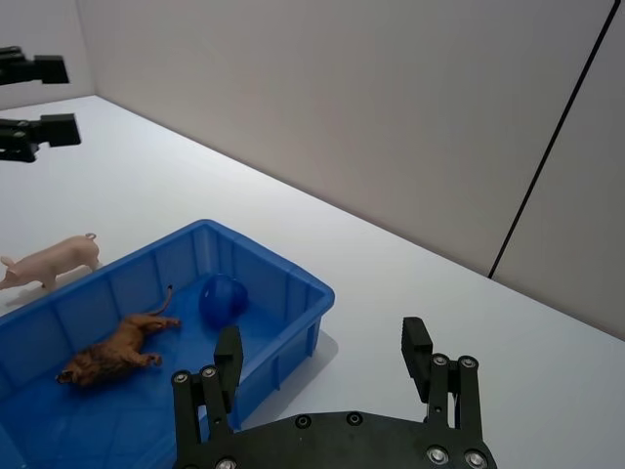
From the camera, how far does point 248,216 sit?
1.813ft

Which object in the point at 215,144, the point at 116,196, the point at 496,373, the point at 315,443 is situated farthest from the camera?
the point at 215,144

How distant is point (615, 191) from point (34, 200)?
70.8cm

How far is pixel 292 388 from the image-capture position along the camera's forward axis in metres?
0.338

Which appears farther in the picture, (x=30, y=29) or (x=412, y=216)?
(x=30, y=29)

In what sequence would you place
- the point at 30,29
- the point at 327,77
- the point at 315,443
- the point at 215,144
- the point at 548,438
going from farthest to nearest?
the point at 30,29
the point at 215,144
the point at 327,77
the point at 548,438
the point at 315,443

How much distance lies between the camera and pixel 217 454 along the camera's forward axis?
103 mm

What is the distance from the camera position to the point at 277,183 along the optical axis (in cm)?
63.7

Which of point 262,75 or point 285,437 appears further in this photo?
point 262,75

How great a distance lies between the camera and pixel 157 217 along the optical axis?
53.1 cm

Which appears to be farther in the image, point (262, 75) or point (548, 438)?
point (262, 75)

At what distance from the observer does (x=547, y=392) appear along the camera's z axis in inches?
13.96

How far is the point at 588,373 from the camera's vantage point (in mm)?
375

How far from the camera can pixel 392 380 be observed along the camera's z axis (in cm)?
35.2

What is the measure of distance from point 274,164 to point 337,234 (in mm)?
192

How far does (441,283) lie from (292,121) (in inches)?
12.71

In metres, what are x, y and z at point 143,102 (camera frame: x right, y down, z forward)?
(-0.355, -0.282, 0.812)

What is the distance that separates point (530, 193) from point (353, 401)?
29.7cm

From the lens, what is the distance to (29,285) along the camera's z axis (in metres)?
0.404

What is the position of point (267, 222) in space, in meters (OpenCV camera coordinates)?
(-0.061, -0.018, 0.545)

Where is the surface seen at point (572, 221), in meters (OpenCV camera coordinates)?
(0.283, -0.015, 0.410)

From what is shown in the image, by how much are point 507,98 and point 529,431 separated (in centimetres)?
32.1

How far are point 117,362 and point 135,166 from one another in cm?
41.5
